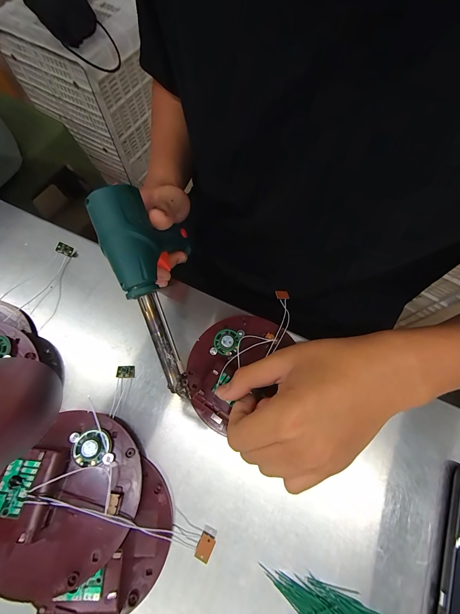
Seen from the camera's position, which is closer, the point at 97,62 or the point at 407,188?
the point at 407,188

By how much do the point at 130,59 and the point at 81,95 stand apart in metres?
0.194

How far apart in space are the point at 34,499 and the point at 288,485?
0.191 meters

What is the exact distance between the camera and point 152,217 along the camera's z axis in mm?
219

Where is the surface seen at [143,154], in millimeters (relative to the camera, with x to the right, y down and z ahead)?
(-351, -619, 1062)

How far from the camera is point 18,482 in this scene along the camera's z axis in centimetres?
19.7

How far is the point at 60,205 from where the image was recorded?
1173 millimetres

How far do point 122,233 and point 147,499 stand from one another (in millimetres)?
226

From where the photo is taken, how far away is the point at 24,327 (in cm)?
27.9

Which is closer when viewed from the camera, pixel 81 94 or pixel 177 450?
pixel 177 450

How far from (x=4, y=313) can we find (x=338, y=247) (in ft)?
1.332

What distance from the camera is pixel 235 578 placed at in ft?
0.716

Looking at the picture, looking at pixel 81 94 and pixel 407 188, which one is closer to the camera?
pixel 407 188

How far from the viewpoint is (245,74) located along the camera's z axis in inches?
12.47

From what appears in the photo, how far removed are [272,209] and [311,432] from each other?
1.020 ft

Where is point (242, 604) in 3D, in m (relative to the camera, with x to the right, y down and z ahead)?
(0.010, 0.241, 0.212)

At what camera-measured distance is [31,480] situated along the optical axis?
7.81 inches

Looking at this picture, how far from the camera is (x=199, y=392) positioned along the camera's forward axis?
249 millimetres

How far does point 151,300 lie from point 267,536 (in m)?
0.228

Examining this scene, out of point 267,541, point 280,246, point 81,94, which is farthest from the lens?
point 81,94

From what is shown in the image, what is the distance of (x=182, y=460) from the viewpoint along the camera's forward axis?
247mm

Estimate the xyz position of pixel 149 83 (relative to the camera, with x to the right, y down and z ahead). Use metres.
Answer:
(-0.284, -0.790, 0.925)

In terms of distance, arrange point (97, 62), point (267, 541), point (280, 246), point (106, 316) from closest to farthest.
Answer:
point (267, 541) < point (106, 316) < point (280, 246) < point (97, 62)
